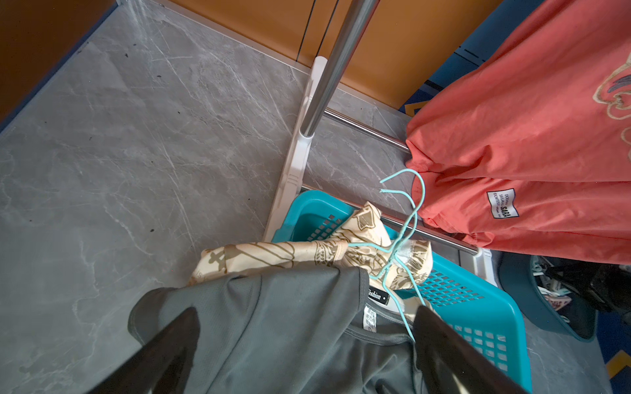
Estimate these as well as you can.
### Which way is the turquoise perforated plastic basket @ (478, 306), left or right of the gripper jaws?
right

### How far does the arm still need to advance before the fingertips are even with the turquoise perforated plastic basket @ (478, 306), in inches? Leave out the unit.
6.1

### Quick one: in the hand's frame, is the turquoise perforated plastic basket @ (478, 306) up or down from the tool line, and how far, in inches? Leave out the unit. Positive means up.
-7.7

